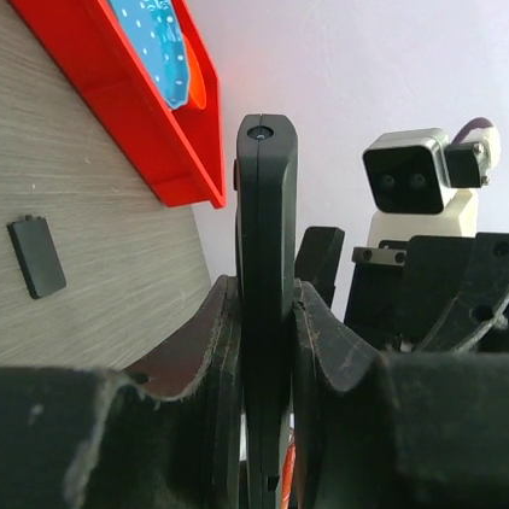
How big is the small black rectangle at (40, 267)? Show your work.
Actual size ≈ 5.8 cm
Opposite edges: (24, 218), (50, 294)
Apparent size = √((50 − 24)² + (294 − 218)²) = 80 px
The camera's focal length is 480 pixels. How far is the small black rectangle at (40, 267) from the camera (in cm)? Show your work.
Depth = focal length × actual size / apparent size = 480 × 5.8 / 80 = 34.8 cm
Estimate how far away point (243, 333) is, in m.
0.11
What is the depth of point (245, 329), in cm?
10.8
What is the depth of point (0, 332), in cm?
29.4
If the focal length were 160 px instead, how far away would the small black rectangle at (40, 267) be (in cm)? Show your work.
Depth = focal length × actual size / apparent size = 160 × 5.8 / 80 = 11.6 cm
